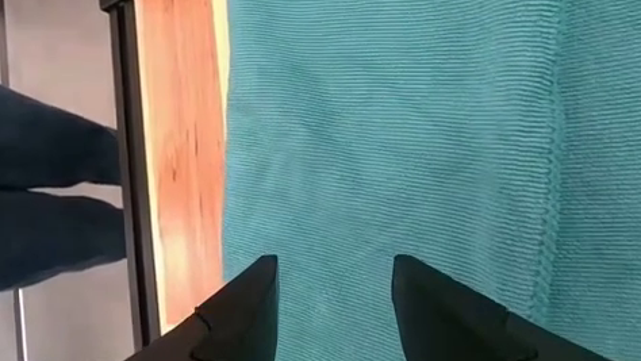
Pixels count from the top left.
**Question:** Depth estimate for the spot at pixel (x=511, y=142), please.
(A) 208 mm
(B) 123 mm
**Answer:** B

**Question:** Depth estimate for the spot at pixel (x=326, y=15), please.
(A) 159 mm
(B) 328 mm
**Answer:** A

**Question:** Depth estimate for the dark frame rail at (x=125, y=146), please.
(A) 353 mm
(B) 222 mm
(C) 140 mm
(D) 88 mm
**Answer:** B

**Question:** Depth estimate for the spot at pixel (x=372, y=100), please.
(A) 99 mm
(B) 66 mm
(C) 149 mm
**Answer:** C

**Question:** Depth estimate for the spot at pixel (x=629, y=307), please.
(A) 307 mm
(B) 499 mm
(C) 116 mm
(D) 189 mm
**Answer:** C

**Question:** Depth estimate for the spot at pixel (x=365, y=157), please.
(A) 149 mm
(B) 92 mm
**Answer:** A

